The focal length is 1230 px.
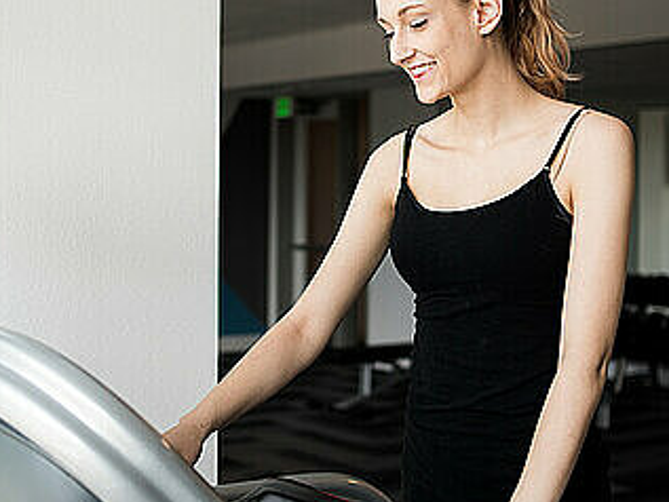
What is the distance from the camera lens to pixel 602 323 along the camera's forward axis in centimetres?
139

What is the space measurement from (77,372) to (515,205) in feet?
2.43

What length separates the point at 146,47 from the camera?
6.03ft

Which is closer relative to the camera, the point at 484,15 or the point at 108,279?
the point at 484,15

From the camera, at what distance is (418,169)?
1637 millimetres

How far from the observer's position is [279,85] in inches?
368

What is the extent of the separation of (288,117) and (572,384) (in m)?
9.72

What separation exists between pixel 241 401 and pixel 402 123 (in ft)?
26.4

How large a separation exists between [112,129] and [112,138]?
0.04 ft

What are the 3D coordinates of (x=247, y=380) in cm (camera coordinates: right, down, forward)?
(-11, 17, 157)

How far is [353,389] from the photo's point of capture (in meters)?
8.39

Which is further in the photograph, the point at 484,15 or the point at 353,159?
the point at 353,159

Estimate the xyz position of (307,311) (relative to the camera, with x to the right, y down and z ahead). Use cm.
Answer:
(-4, 8, 164)

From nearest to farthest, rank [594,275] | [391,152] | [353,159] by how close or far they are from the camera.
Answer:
[594,275] → [391,152] → [353,159]

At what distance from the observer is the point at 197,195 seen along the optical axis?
1.91 metres

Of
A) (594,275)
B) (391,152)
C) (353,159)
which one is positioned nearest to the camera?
(594,275)

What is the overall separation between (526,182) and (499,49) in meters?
0.18

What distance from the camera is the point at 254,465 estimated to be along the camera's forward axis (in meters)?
5.79

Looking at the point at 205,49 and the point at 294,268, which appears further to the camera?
the point at 294,268

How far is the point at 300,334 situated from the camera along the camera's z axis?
1629 millimetres

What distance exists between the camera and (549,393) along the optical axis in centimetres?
140

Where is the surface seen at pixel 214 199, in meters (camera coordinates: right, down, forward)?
(-0.19, -0.08, 1.94)

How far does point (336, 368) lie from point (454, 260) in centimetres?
802
